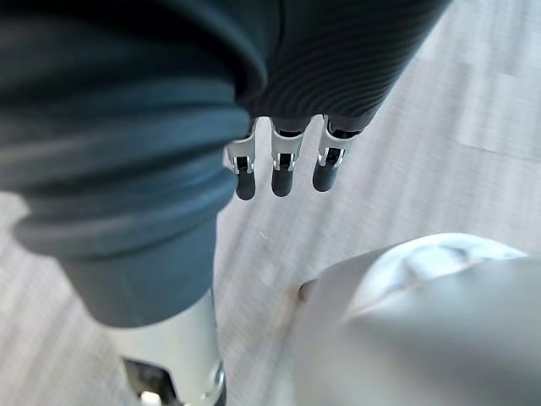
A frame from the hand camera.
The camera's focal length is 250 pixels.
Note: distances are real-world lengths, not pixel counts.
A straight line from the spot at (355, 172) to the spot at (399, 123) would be 16.6 cm long.
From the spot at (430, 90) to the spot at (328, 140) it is 66.5 cm.
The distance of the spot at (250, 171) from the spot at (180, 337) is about 11.7 cm.
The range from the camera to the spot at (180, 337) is 6.5 cm.
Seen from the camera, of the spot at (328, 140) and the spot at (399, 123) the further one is the spot at (399, 123).
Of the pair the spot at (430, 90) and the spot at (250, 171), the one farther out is the spot at (430, 90).
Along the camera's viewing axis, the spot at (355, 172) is 61.6 cm out.
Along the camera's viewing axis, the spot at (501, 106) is 58.1 cm out.
